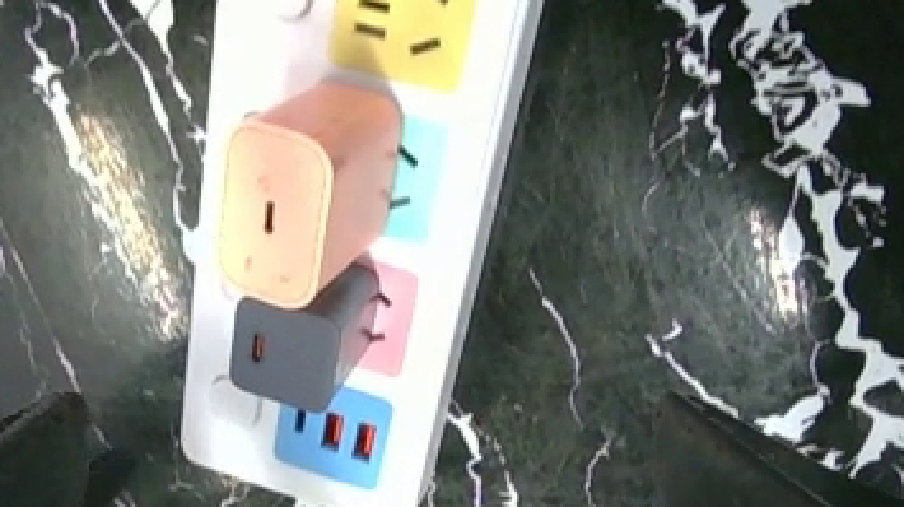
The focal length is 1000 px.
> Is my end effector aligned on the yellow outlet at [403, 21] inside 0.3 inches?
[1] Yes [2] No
[2] No
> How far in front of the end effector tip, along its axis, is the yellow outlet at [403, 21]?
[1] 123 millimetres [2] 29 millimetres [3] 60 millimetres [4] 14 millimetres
[1] 123 millimetres
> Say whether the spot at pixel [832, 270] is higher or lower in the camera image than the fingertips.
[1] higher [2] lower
[1] higher
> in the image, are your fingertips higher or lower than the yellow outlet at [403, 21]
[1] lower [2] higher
[1] lower
